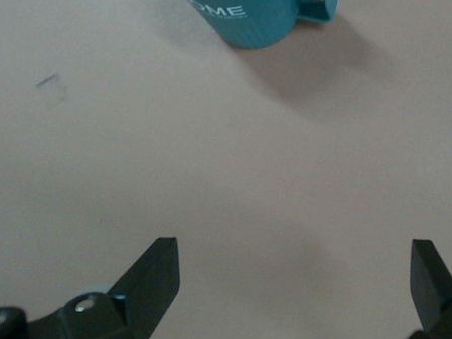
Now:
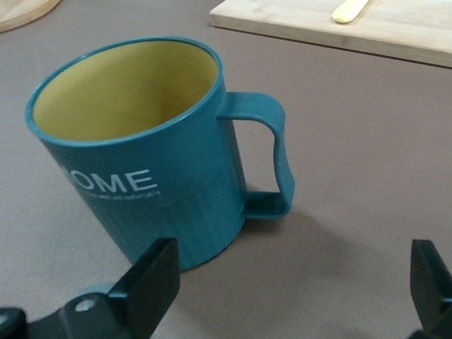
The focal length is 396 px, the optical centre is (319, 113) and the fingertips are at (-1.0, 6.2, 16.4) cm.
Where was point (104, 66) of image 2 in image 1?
out of view
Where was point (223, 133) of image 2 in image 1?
out of view
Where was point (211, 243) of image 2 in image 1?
[274, 34]
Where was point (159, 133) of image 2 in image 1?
out of view
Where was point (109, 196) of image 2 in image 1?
[214, 15]
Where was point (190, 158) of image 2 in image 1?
out of view
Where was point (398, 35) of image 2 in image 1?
out of view
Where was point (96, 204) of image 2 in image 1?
[205, 15]
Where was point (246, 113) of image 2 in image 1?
out of view
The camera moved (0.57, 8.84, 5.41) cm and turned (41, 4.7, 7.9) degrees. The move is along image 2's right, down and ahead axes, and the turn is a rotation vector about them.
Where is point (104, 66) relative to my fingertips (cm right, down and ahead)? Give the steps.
In image 1: out of view, so can't triangulate
Depth ≈ 20.0 cm
Right of the camera = (x - centre x) * depth / focal length = (104 - 319) * 20.0 / 396 = -10.9 cm
Down from the camera = (y - centre y) * depth / focal length = (66 - 113) * 20.0 / 396 = -2.4 cm
From the fingertips = (right, down, depth) - fingertips = (-10.9, -2.4, 20.0) - (-1.0, 6.2, 16.4) = (-9.9, -8.6, 3.6) cm
Between the fingers? no
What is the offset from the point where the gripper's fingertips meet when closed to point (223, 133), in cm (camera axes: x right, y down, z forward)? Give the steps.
In image 1: out of view, so can't triangulate
Depth ≈ 17.7 cm
Right of the camera = (x - centre x) * depth / focal length = (223 - 319) * 17.7 / 396 = -4.3 cm
Down from the camera = (y - centre y) * depth / focal length = (133 - 113) * 17.7 / 396 = 0.9 cm
From the fingertips = (right, down, depth) - fingertips = (-4.3, 0.9, 17.7) - (-1.0, 6.2, 16.4) = (-3.3, -5.3, 1.3) cm
Between the fingers? no
